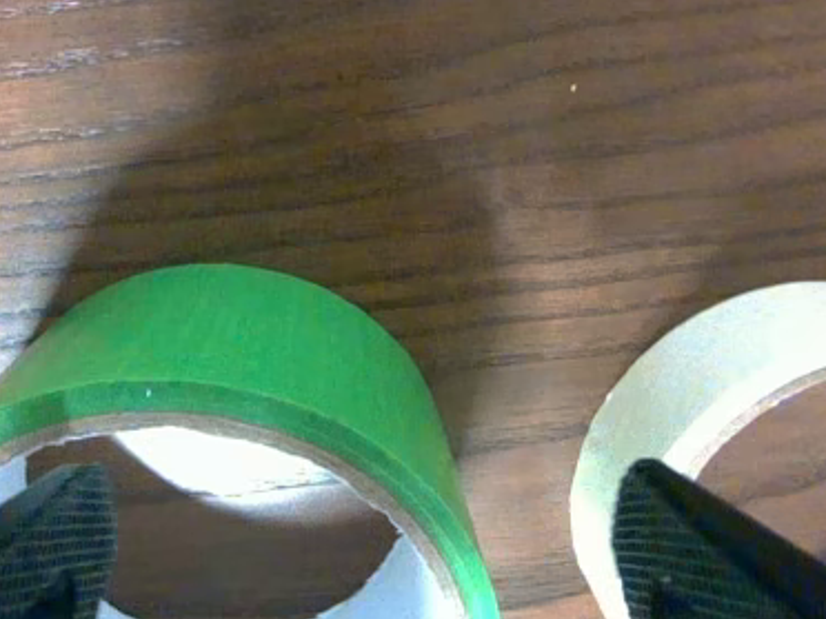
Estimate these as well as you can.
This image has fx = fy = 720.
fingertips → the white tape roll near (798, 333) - 8.5 centimeters.
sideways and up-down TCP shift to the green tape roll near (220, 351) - 1.8 centimeters to the left, then 1.9 centimeters up.
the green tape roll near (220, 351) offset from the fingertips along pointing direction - 1.0 centimeters.
